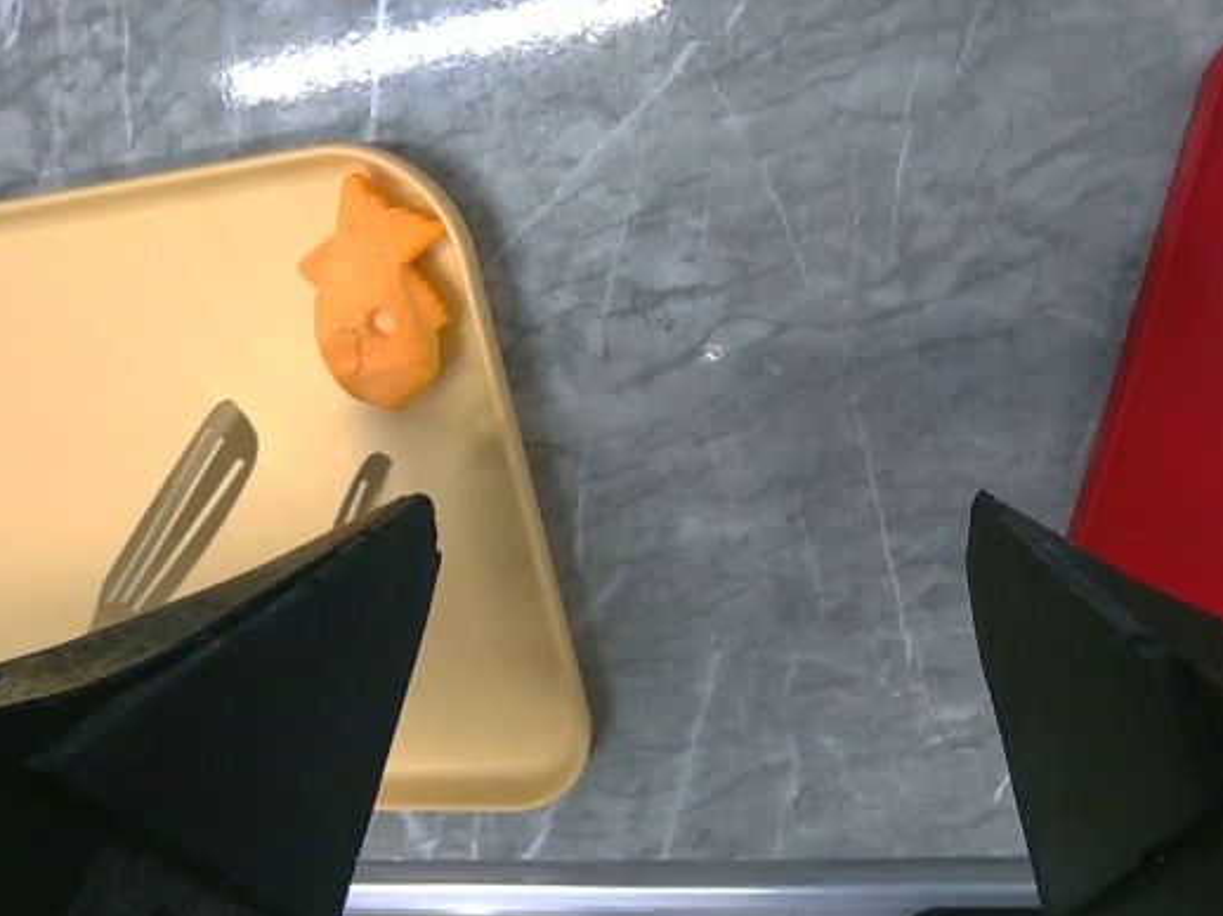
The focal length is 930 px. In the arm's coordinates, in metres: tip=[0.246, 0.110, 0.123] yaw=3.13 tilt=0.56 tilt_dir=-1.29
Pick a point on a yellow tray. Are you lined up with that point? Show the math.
Yellow tray: pixel (126, 305)
Going straight down, the gripper lands at: (787, 337)
Error right in the image ≈ -0.203 m
Error up in the image ≈ 0.004 m
Image right, in the arm's axes = (cos(yaw), sin(yaw)) = (cos(3.13), sin(3.13)) = (-1.000, 0.012)
Image up, in the arm's axes = (-sin(yaw), cos(yaw)) = (-0.012, -1.000)
Move = error right × image right + error up × image up = -0.203 × (-1.000, 0.012) + 0.004 × (-0.012, -1.000) = (0.203, -0.006) m
Goal = tip + move = (0.246, 0.110) + (0.203, -0.006) = (0.449, 0.104) m
Distance to move = √(0.203² + (-0.006)²) = 0.203 m
Lined up (within 0.02 m)? 0.203 ≥ 0.02, so no
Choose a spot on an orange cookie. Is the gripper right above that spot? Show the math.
Orange cookie: pixel (376, 317)
Going straight down, the gripper lands at: (787, 337)
Error right in the image ≈ -0.112 m
Error up in the image ≈ 0.006 m
Image right, in the arm's axes = (cos(yaw), sin(yaw)) = (cos(3.13), sin(3.13)) = (-1.000, 0.012)
Image up, in the arm's axes = (-sin(yaw), cos(yaw)) = (-0.012, -1.000)
Move = error right × image right + error up × image up = -0.112 × (-1.000, 0.012) + 0.006 × (-0.012, -1.000) = (0.112, -0.007) m
Goal = tip + move = (0.246, 0.110) + (0.112, -0.007) = (0.358, 0.103) m
Distance to move = √(0.112² + (-0.007)²) = 0.112 m
Lined up (within 0.02 m)? 0.112 ≥ 0.02, so no
